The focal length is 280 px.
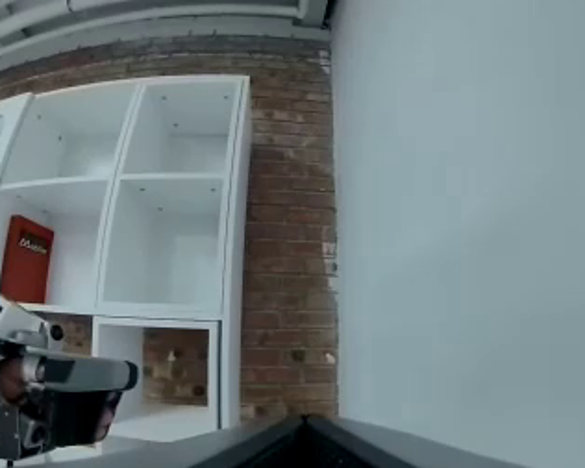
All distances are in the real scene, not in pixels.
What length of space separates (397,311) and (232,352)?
371 millimetres

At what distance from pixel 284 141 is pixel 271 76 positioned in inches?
13.64

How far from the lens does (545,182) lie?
0.193 m

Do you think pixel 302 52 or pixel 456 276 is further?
pixel 302 52

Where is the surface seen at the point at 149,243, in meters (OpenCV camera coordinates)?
(-0.417, 0.018, 0.776)

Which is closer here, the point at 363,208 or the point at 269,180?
the point at 363,208

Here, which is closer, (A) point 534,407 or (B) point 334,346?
(A) point 534,407

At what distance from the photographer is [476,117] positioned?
0.289 m

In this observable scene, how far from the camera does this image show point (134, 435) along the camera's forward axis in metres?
0.453

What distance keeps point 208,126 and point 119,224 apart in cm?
45.7

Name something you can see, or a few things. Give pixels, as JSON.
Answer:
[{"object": "red box", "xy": [26, 256]}]

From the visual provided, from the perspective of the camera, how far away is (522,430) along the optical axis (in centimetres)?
16.6

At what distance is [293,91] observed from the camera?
1134 millimetres

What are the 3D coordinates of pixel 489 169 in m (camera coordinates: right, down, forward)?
(0.212, -0.078, 0.266)

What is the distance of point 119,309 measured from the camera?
1.751 feet

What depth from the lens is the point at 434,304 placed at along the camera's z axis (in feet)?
1.165

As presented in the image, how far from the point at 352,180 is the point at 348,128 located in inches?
7.55

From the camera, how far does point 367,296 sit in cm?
62.2
